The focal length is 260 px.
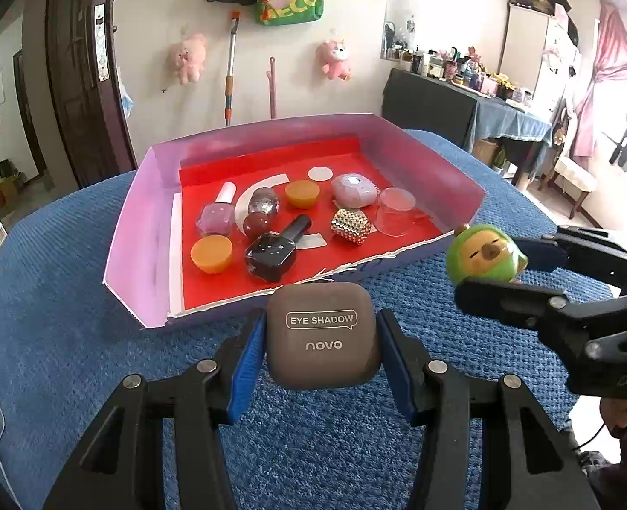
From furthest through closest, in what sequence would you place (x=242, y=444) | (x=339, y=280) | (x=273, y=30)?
(x=273, y=30)
(x=339, y=280)
(x=242, y=444)

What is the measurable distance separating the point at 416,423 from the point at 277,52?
4.686 feet

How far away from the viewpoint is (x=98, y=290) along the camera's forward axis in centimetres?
19.2

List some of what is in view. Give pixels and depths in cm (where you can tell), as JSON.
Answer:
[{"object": "brown eye-shadow case", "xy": [320, 334], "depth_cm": 10.2}, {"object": "black nail-polish bottle", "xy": [273, 250], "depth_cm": 20.5}, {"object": "tray", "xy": [139, 232], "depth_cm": 19.6}, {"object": "clear cup", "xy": [395, 210]}, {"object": "blue cloth", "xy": [67, 338]}]

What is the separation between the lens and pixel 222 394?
69 mm

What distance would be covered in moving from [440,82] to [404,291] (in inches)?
57.13

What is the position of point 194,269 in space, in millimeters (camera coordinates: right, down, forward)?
(-106, 13, 217)

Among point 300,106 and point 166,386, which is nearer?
point 166,386

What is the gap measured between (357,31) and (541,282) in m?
1.502

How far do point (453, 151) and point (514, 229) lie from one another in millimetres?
229

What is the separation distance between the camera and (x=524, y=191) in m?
1.685

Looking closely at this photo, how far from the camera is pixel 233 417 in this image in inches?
2.56

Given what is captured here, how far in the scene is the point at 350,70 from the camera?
1.208 meters

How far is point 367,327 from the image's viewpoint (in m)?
0.105

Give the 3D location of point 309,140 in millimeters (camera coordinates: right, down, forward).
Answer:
(-5, -153, 330)

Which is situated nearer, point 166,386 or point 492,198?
point 166,386

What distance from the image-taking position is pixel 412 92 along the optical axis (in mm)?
1200

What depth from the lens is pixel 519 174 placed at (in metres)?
1.562
